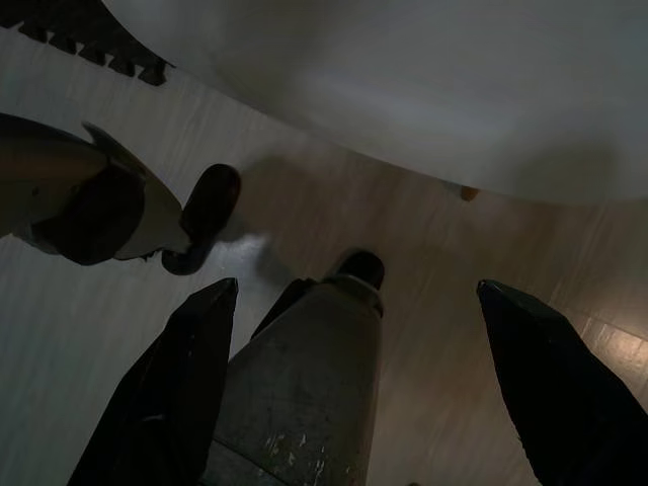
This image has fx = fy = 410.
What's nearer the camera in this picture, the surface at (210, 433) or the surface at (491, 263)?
surface at (210, 433)
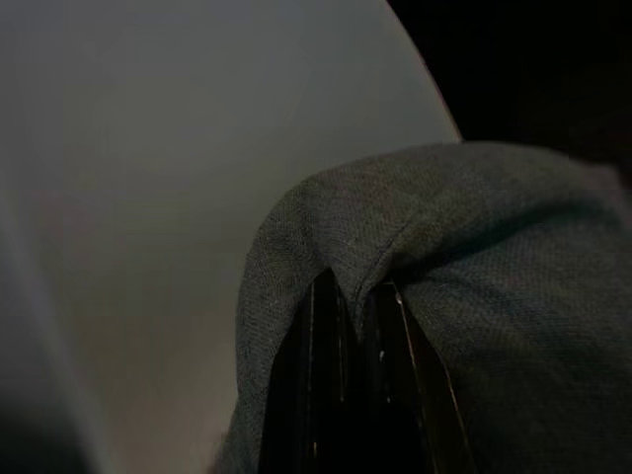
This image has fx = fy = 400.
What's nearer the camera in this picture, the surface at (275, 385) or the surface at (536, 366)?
surface at (275, 385)
